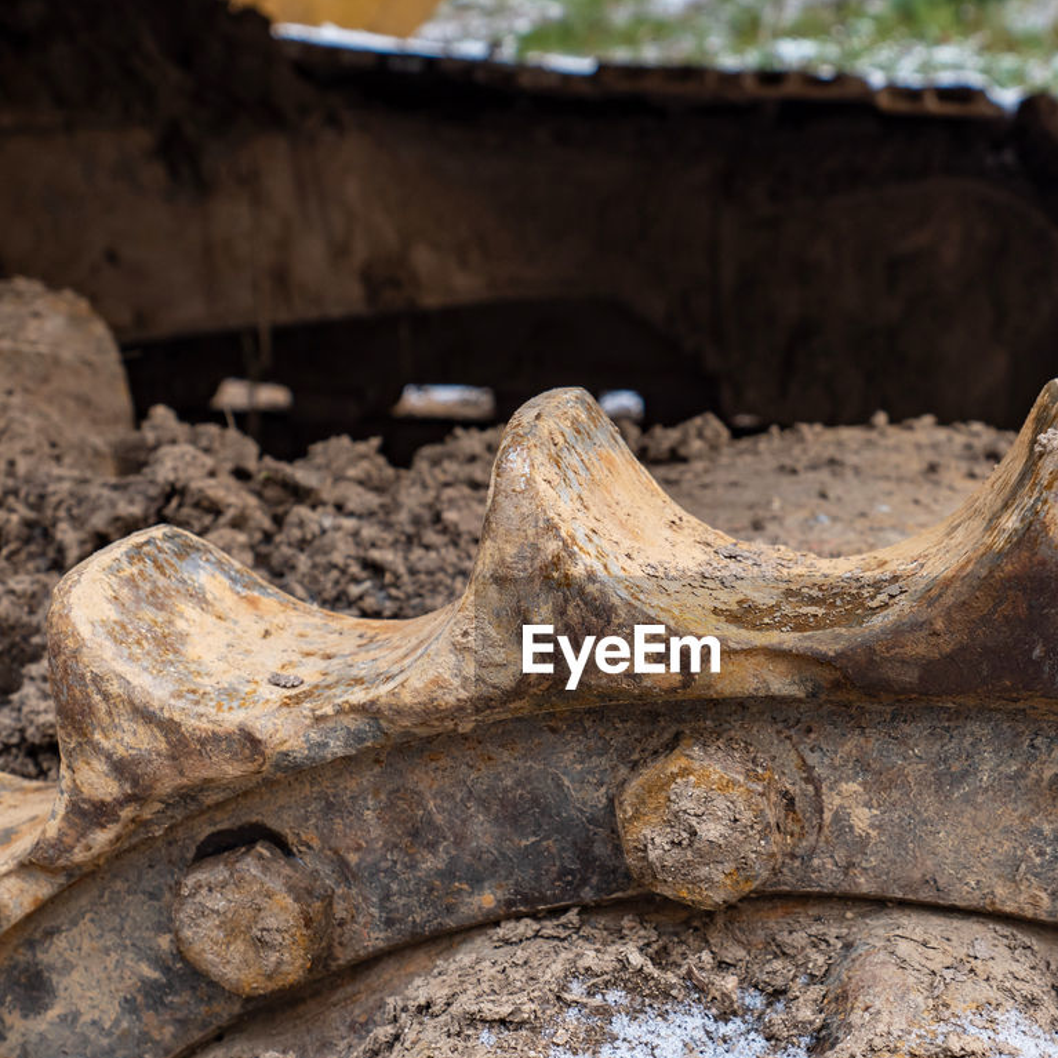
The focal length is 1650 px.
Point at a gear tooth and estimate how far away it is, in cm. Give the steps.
Location: (197, 684)
Endpoints: (60, 726), (448, 614)
Size in pixels = √((448 - 60)² + (726 - 614)²) = 404 px
Physical size ≈ 7.5 cm
Depth = focal length × physical size / size in pixels = 1650 × 7.5 / 404 = 30.6 cm
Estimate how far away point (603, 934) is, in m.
0.314
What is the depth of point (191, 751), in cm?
30.0
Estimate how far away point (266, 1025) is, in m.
0.332
